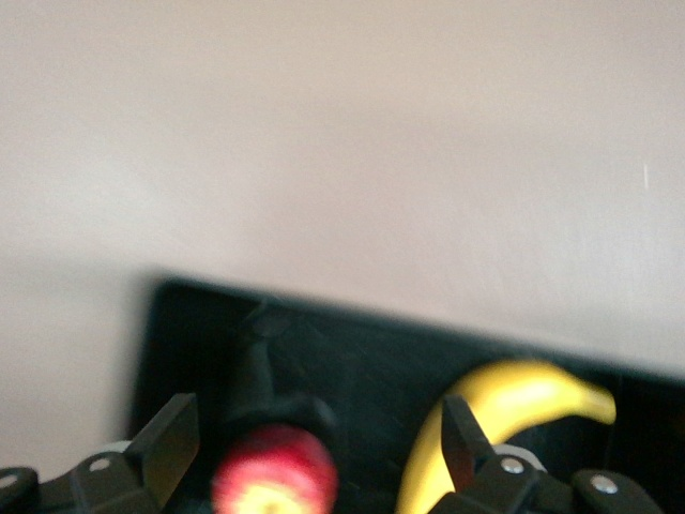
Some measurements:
lateral gap to the banana located at (512, 396) - right: 12.0 cm
the smooth red fruit located at (279, 470) from fingertips, gripper axes - left: 2.8 cm; down: 6.4 cm; forward: 6.8 cm
fingertip plane to the banana located at (512, 396) - 10.6 cm
